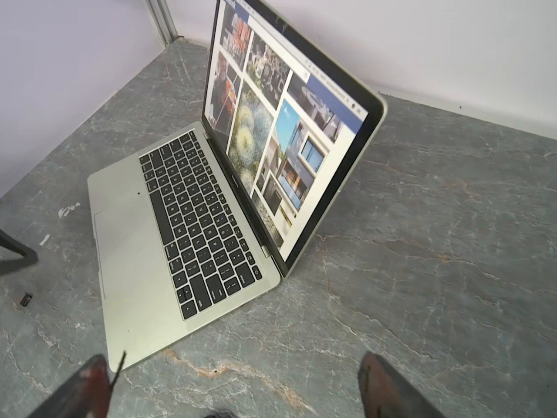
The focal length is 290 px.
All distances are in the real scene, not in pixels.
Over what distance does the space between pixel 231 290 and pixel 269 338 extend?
0.064 m

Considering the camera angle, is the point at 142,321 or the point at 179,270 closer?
the point at 142,321

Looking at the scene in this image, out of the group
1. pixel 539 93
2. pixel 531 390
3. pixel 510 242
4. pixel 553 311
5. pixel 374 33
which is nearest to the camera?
pixel 531 390

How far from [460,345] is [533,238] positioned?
0.140 metres

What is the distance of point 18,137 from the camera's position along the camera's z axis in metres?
0.492

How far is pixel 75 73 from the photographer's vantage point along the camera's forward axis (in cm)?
54.2

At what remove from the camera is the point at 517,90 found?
0.423 meters

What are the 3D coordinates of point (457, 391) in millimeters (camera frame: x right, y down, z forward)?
(153, 149, 285)

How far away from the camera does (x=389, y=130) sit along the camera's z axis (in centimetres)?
44.8

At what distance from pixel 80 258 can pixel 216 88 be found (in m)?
0.301

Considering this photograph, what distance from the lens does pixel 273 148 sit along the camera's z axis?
1.033 feet

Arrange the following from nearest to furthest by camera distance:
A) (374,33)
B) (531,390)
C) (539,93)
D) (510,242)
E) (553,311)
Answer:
(531,390) → (553,311) → (510,242) → (539,93) → (374,33)

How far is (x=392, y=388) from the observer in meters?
0.083

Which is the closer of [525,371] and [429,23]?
[525,371]

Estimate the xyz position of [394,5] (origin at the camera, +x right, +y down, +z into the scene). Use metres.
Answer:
(0.151, -0.255, 0.423)

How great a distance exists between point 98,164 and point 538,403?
61.2cm

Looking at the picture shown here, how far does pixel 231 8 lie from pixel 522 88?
14.70 inches

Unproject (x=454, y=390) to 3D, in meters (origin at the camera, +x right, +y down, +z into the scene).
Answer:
(0.151, 0.148, 0.286)

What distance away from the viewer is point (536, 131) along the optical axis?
0.426m

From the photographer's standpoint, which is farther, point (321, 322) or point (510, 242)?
point (510, 242)

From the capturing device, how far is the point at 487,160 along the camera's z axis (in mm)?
406

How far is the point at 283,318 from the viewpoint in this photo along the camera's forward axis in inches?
12.82

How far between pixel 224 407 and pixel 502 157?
421 millimetres
